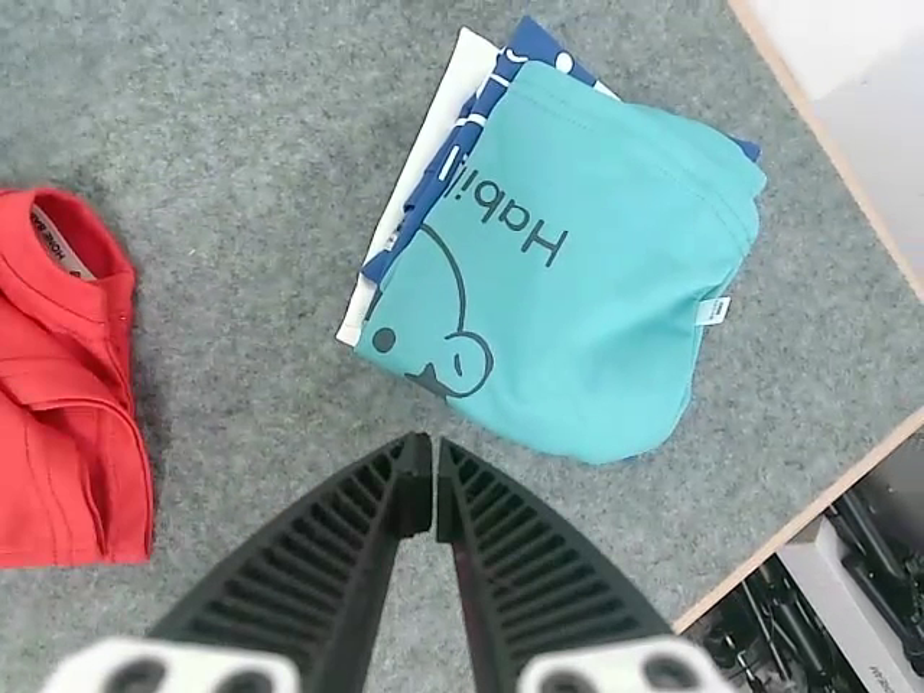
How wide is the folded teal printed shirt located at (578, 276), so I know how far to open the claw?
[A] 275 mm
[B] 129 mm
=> B
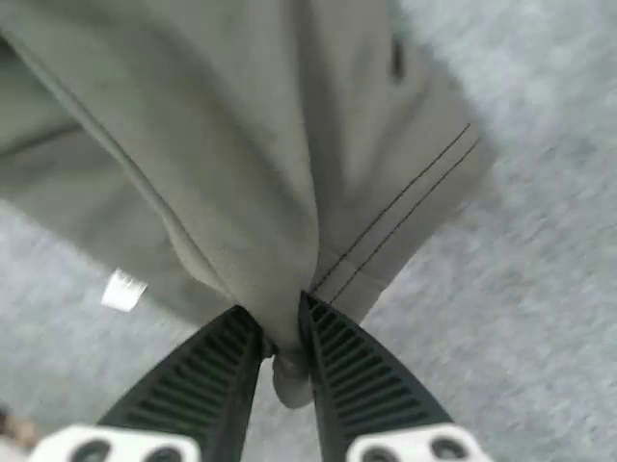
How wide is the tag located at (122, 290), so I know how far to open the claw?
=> 16 mm
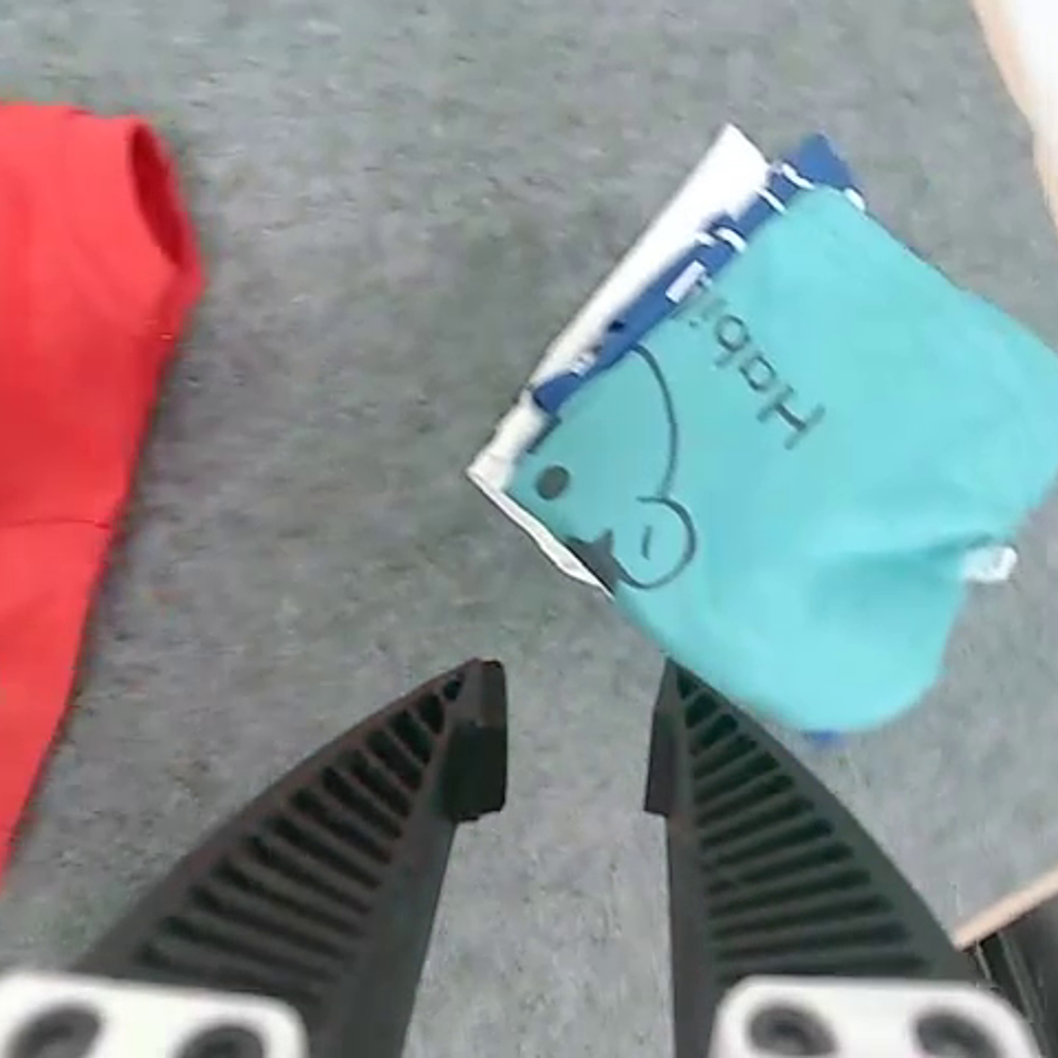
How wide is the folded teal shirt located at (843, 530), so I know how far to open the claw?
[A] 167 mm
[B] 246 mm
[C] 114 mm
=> A
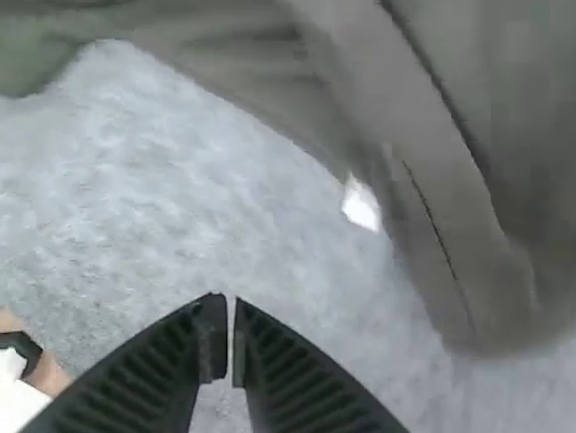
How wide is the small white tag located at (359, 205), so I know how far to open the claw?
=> 15 mm
